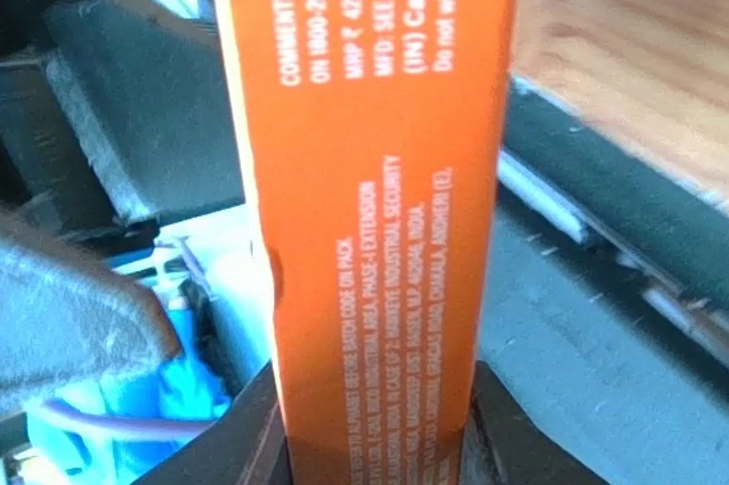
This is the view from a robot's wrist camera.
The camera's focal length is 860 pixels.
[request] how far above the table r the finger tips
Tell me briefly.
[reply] The tool tip's height over the table is 2.7 inches.
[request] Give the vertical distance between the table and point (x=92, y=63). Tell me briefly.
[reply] Measured up from the table, point (x=92, y=63) is at 3.6 inches.
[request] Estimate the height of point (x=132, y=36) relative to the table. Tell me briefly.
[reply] Point (x=132, y=36) is 3.2 inches above the table.
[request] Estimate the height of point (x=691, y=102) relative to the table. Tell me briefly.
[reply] Measured up from the table, point (x=691, y=102) is at 0.0 inches.
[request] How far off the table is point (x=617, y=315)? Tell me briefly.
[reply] Measured up from the table, point (x=617, y=315) is at 0.0 inches.
